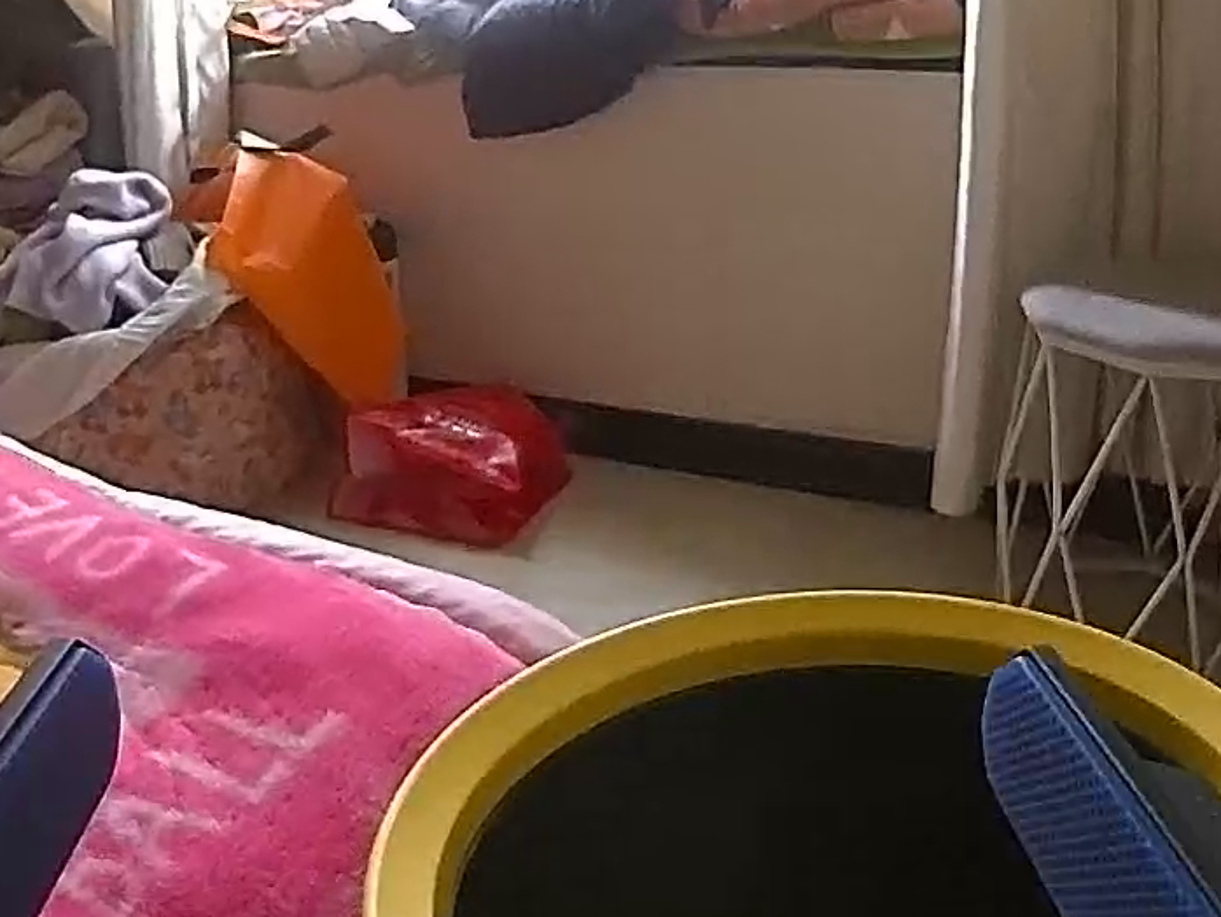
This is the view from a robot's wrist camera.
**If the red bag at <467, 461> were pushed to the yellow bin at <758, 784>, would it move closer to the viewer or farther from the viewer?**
closer

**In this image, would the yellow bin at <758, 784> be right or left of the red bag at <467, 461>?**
right

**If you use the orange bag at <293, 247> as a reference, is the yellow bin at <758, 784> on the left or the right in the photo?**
right

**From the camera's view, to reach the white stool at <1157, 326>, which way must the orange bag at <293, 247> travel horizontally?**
right

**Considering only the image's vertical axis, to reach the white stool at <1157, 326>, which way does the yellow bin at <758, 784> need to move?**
up

